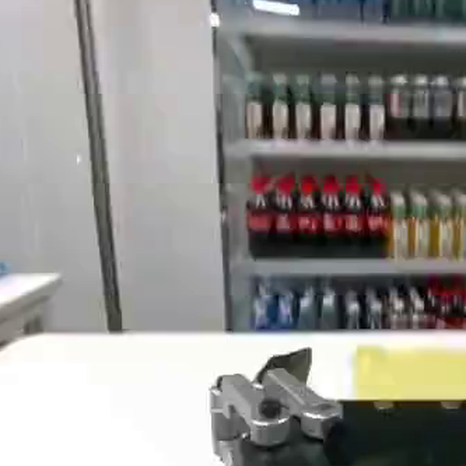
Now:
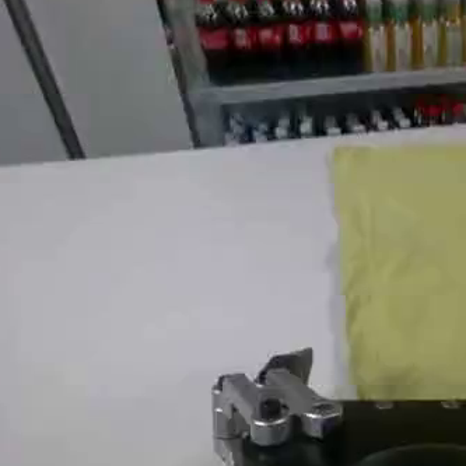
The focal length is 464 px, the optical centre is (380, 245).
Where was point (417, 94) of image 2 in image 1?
[432, 277]
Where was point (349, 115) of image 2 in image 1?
[368, 291]
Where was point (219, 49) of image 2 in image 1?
[262, 230]
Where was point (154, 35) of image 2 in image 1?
[207, 206]
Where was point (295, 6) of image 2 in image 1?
[332, 200]
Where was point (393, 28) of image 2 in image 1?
[414, 223]
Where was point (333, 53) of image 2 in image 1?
[361, 241]
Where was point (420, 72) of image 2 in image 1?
[436, 260]
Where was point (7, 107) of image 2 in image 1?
[66, 254]
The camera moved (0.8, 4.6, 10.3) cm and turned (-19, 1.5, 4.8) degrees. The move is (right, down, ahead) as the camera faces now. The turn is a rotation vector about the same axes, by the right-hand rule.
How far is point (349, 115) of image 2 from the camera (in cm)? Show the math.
Match in image 1: (368, 291)
Lens distortion: small
With the camera's turn undone = (368, 291) rotated by (19, -1.5, -4.8) degrees = (353, 137)
Parallax in y = 137 - 115 = 22 px
Pixels from centre = 137 - 245 = -108 px
Depth = (focal length * move down - pixels from centre * move ahead) / parallax = (464 * 4.6 - (-108) * 10.3) / 22 = (2134.4 - (-1112.4)) / 22 = 3246.8 / 22 = 147.6 cm
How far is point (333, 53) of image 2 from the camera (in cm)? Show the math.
Match in image 1: (361, 241)
Lens distortion: small
With the camera's turn undone = (361, 241) rotated by (19, -1.5, -4.8) degrees = (340, 83)
Parallax in y = 83 - 53 = 30 px
Pixels from centre = 83 - 245 = -162 px
Depth = (focal length * move down - pixels from centre * move ahead) / parallax = (464 * 4.6 - (-162) * 10.3) / 30 = (2134.4 - (-1668.6)) / 30 = 3803 / 30 = 126.8 cm
